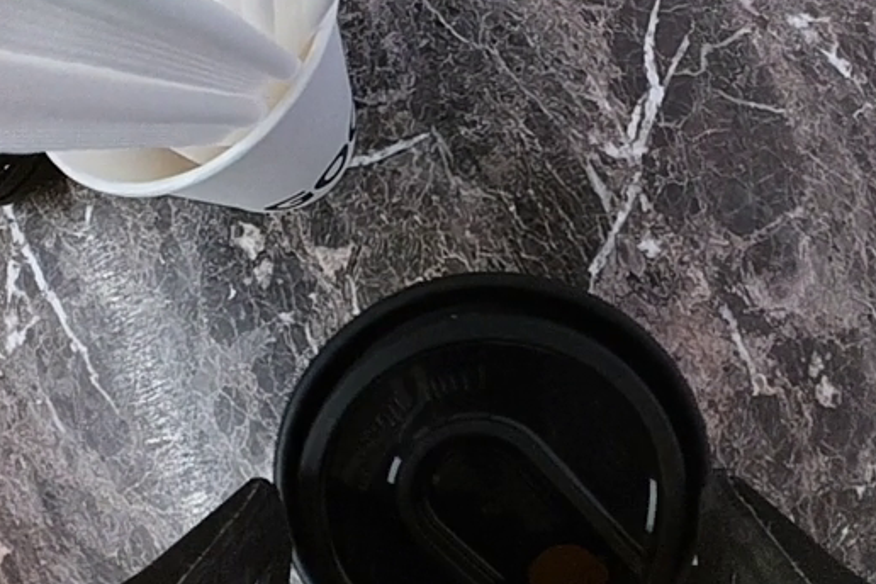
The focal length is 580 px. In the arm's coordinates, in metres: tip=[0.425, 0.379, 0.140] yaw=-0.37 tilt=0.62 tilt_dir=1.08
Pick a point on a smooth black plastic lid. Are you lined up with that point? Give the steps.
Smooth black plastic lid: pixel (494, 457)
Where the gripper would land, going straight down: (492, 508)
Gap right in the image ~ 0.000 m
Gap up in the image ~ 0.010 m
Image right, in the arm's axes = (cos(yaw), sin(yaw)) = (cos(-0.37), sin(-0.37)) = (0.932, -0.362)
Image up, in the arm's axes = (-sin(yaw), cos(yaw)) = (0.362, 0.932)
Move = gap right * image right + gap up * image up = 0.000 * (0.932, -0.362) + 0.010 * (0.362, 0.932) = (0.004, 0.009) m
Target = tip + move = (0.425, 0.379) + (0.004, 0.009) = (0.429, 0.388) m
Distance to move = sqrt(0.004**2 + 0.009**2) = 0.010 m
Lined up (within 0.02 m)? 0.010 < 0.02, so yes
